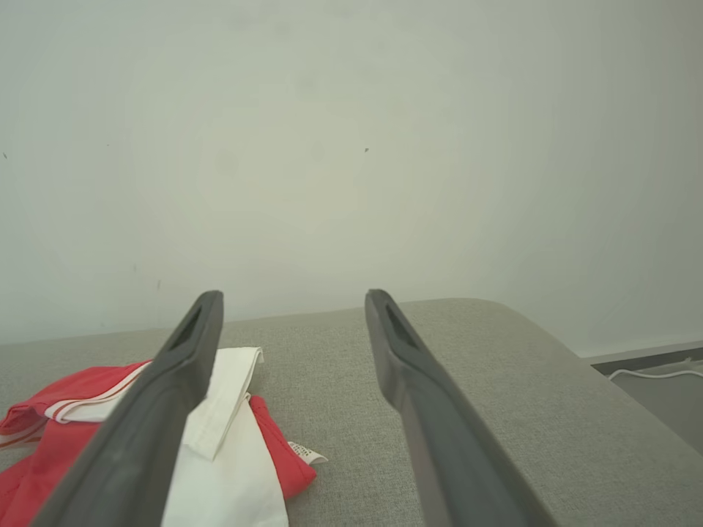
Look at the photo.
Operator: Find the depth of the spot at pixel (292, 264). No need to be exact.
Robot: 62 centimetres
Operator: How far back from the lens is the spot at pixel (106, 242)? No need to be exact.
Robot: 54 centimetres
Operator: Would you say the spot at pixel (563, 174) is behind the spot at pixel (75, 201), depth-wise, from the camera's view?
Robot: Yes
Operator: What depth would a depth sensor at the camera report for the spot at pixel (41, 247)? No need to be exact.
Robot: 52 centimetres
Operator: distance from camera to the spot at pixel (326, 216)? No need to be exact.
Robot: 61 centimetres
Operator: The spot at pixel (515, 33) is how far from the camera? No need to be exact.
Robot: 57 centimetres
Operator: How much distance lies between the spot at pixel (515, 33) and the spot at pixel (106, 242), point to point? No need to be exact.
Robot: 72 centimetres
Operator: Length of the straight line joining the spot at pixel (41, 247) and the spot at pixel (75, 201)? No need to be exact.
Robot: 10 centimetres
